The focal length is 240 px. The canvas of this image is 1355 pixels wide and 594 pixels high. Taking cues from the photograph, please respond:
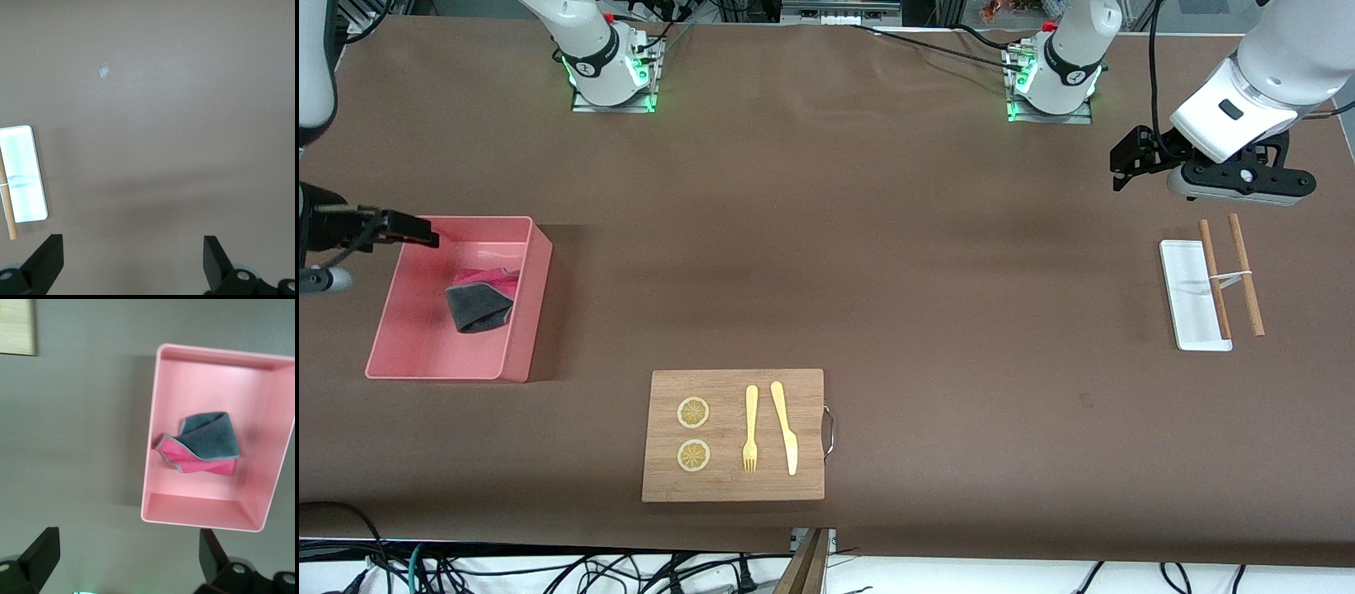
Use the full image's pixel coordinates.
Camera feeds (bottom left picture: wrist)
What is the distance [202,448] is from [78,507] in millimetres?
324

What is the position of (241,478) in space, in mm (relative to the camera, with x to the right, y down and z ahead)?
(216, 73, 546)

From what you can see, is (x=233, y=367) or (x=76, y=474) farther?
(x=76, y=474)

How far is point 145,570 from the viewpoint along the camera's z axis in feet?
2.056

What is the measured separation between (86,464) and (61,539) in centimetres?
22.3

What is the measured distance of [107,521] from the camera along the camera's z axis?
1.913 ft

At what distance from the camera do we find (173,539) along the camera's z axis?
23.43 inches

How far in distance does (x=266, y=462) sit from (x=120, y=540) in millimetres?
392

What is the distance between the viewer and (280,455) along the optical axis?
0.425 m

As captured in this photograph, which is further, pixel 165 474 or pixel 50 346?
pixel 165 474

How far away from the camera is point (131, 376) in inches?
18.98

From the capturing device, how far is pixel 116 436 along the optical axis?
1.706ft

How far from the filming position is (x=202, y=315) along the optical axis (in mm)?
445

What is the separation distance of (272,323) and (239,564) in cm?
48.4

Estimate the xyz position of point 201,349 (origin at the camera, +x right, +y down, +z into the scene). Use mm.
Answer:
(85, -154, 374)

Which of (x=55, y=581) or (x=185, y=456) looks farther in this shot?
(x=55, y=581)

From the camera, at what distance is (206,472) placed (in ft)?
1.789
